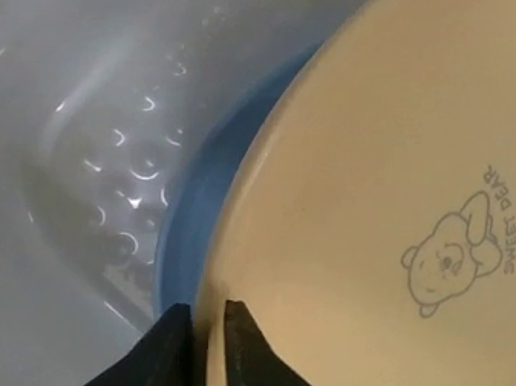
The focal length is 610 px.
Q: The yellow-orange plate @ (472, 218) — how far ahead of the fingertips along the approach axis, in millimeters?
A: 35 millimeters.
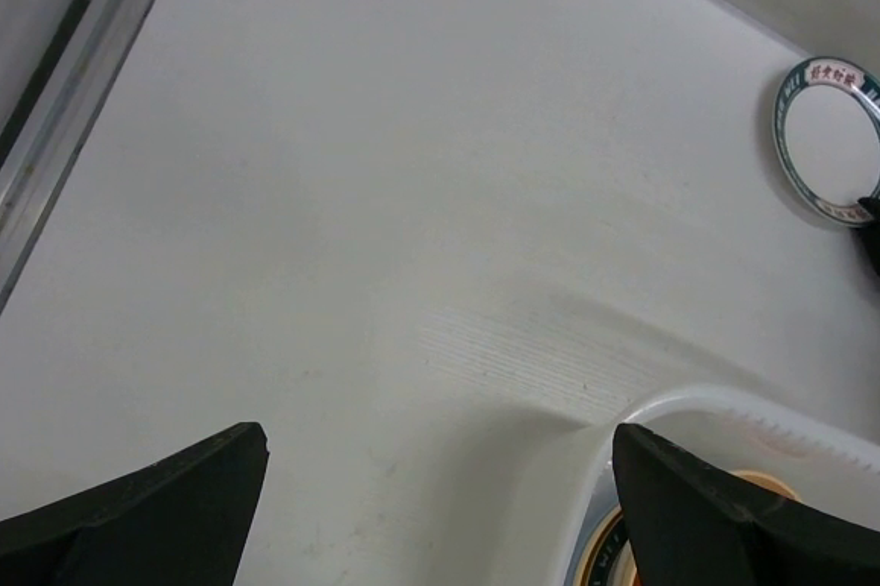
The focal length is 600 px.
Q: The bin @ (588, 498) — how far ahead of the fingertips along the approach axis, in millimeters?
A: 73 millimeters.
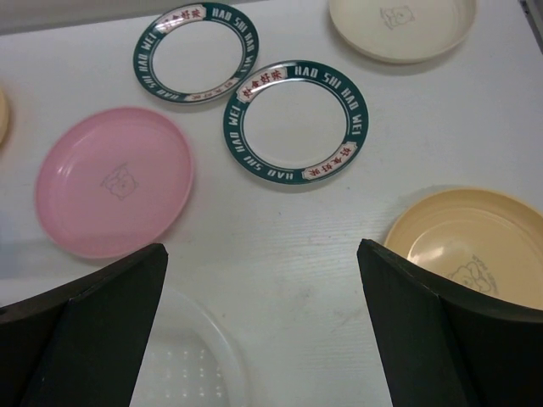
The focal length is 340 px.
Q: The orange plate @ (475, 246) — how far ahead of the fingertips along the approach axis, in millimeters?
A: 115 millimeters.
